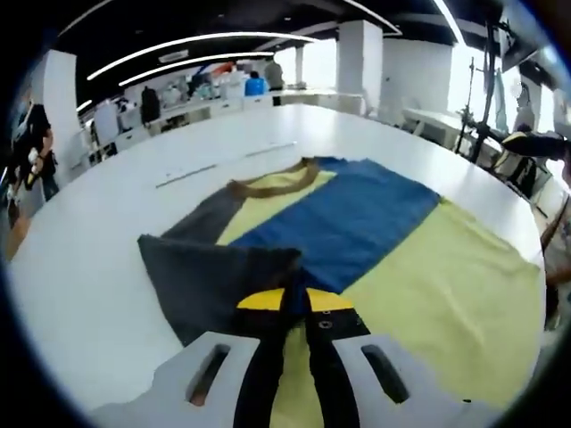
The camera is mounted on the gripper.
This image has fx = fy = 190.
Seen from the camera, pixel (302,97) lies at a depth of 247.5 cm.
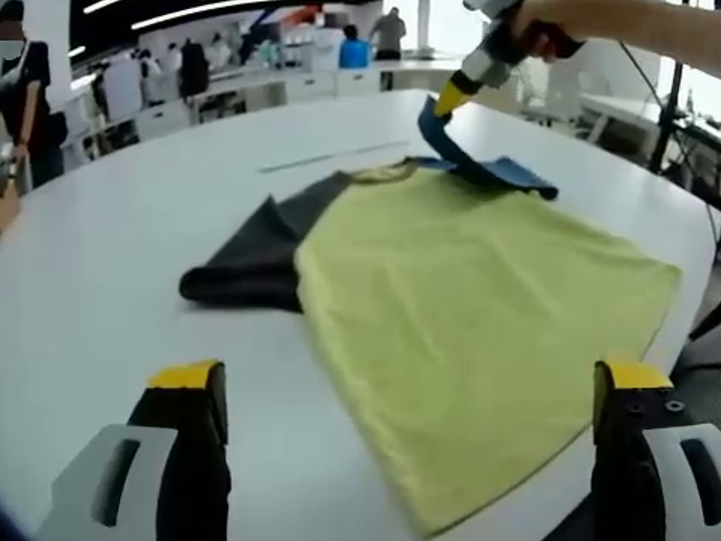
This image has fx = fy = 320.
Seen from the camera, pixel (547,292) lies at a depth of 24.8 cm.
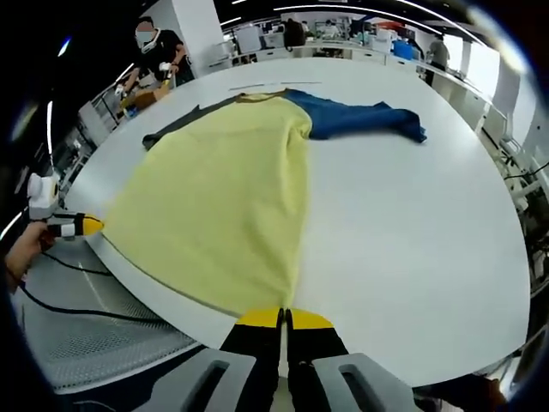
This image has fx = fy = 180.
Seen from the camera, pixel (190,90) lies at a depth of 63.4 cm.
